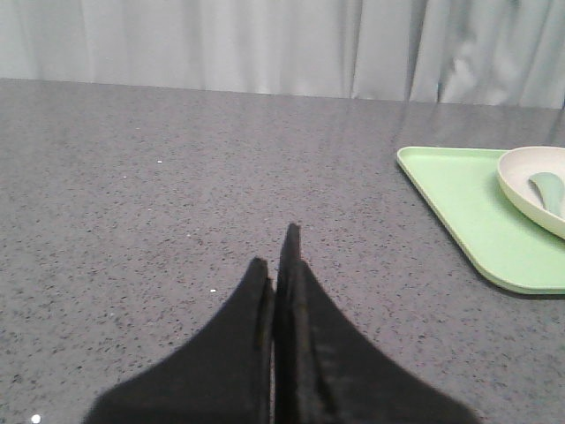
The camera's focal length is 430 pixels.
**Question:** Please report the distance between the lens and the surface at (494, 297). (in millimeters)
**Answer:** about 349mm

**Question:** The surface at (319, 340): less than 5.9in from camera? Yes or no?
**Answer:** yes

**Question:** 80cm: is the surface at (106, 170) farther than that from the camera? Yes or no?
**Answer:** no

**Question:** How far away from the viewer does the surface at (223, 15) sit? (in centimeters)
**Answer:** about 69.1cm

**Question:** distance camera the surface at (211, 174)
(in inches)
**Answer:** about 19.1in

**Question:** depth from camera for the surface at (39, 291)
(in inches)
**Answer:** about 12.3in

